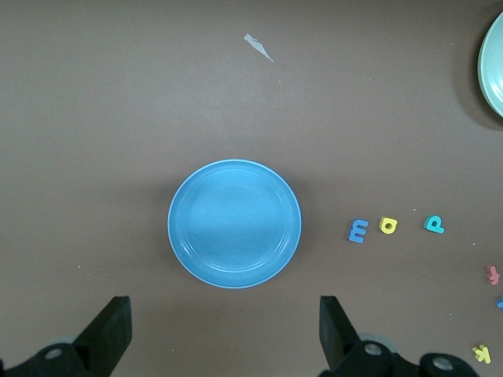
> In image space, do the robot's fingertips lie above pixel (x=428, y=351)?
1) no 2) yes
2
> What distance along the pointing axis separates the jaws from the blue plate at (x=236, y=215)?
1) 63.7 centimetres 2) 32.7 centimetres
2
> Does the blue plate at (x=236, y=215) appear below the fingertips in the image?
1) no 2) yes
1
